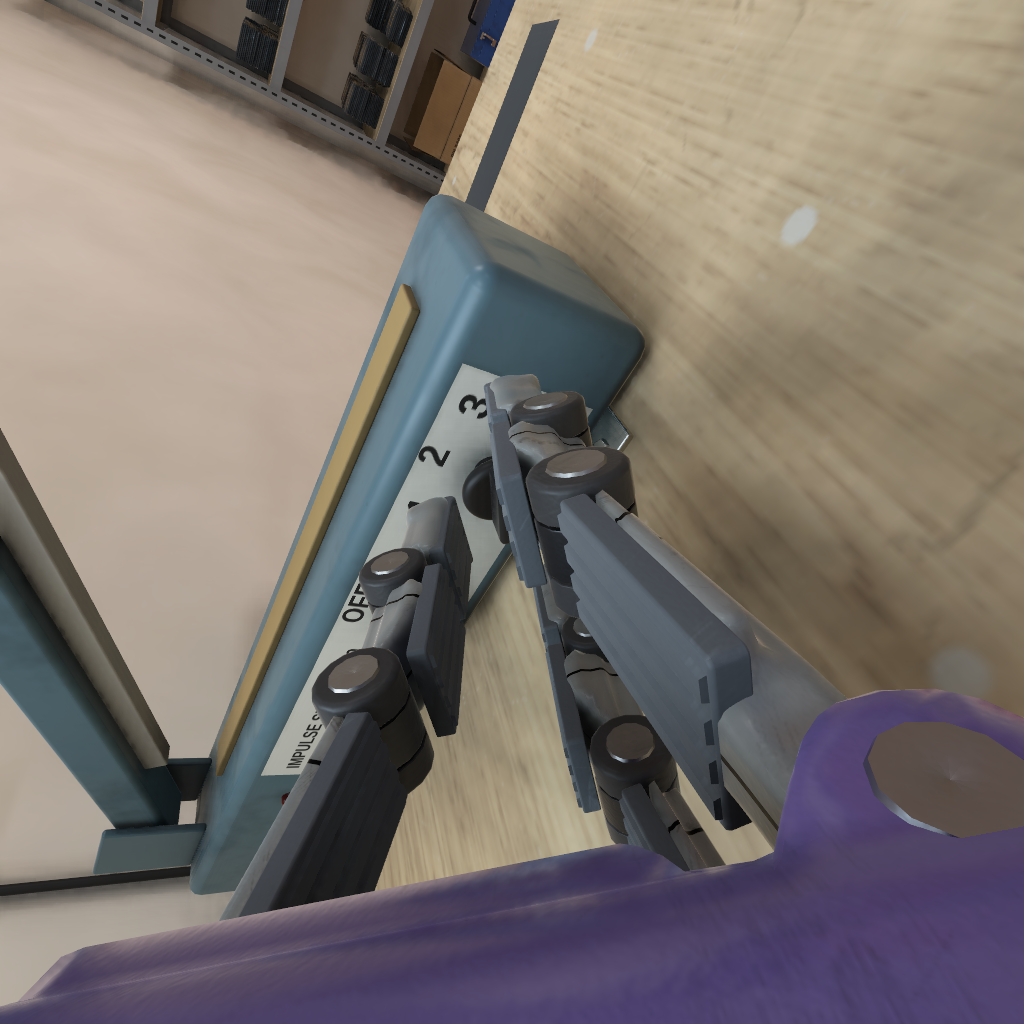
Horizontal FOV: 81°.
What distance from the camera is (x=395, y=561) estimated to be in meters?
0.130

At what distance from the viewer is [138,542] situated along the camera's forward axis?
661mm

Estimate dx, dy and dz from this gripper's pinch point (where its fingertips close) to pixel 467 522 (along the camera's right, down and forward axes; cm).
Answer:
(-1.2, -0.6, 8.5)

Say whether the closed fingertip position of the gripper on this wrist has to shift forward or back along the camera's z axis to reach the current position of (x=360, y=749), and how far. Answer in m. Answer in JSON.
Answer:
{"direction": "back", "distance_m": 0.061}

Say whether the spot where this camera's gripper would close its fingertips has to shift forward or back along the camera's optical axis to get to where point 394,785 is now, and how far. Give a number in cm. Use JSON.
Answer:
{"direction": "back", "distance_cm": 5.3}

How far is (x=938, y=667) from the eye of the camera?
116 mm

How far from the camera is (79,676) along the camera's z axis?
0.274 meters

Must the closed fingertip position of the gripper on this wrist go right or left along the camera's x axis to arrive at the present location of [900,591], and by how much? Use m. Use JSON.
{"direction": "right", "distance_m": 0.086}

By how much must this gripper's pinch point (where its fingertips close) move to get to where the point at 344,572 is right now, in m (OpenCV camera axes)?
(-0.060, 0.013, 0.088)

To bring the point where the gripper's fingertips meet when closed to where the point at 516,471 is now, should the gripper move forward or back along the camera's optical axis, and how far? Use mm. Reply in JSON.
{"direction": "back", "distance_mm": 57}

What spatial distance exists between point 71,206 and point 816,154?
1.462 meters

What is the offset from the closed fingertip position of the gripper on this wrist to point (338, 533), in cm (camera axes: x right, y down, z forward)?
(-6.4, -0.2, 9.4)

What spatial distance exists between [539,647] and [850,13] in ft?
0.703

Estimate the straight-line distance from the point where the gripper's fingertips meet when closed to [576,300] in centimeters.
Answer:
9.2

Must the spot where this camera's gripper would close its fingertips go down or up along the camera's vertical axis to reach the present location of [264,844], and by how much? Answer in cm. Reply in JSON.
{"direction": "down", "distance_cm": 3.0}

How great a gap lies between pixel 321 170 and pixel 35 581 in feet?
8.450

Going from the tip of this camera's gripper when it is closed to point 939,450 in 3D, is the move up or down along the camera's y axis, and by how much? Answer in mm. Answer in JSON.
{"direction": "up", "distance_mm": 23}

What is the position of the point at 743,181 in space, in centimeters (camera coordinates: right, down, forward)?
(7.1, -10.2, 18.4)

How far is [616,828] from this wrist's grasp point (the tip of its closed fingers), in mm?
65

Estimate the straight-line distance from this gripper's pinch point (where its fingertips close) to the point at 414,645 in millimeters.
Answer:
47
